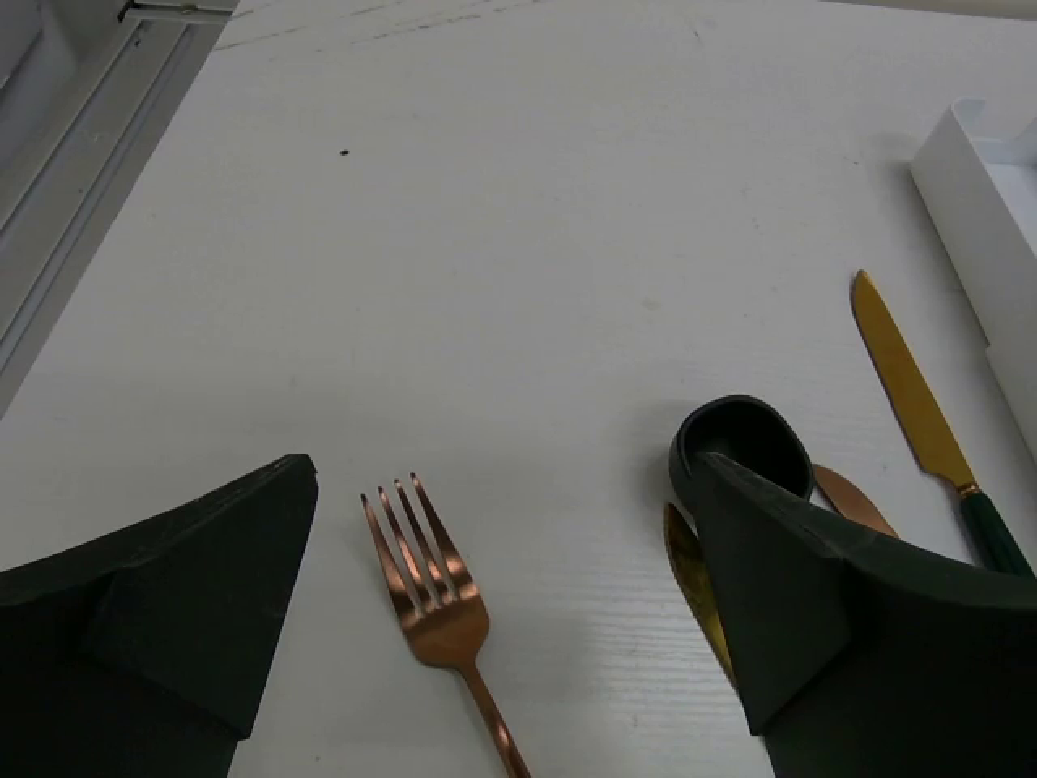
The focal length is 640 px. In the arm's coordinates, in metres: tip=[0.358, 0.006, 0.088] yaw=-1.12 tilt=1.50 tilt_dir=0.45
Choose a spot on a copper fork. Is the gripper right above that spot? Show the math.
Copper fork: at (430, 584)
Where the gripper would land: (491, 580)
Gap right in the image: about -0.021 m
Gap up in the image: about -0.003 m
Image right, in the arm's axes = (cos(yaw), sin(yaw)) = (cos(-1.12), sin(-1.12)) = (0.436, -0.900)
Image up, in the arm's axes = (-sin(yaw), cos(yaw)) = (0.900, 0.436)
Move = gap right * image right + gap up * image up = -0.021 * (0.436, -0.900) + (-0.003) * (0.900, 0.436) = (-0.012, 0.018) m
Target = tip + move = (0.358, 0.006) + (-0.012, 0.018) = (0.346, 0.024) m
Distance to move = sqrt((-0.012)^2 + 0.018^2) = 0.022 m
Lined up (within 0.02 m)? 0.022 >= 0.02, so no
